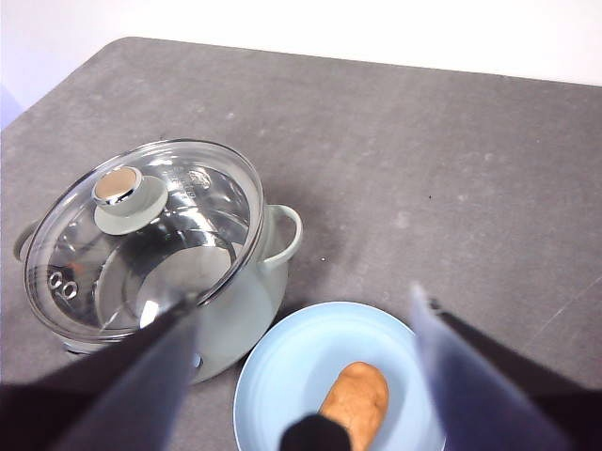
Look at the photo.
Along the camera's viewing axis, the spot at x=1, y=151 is 756 millimeters out.
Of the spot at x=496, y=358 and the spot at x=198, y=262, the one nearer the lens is the spot at x=496, y=358.
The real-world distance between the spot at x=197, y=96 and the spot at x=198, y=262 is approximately 376 millimeters.
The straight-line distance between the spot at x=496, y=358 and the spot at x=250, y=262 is 304 millimeters.
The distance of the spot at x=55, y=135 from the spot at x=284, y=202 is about 472 millimeters.
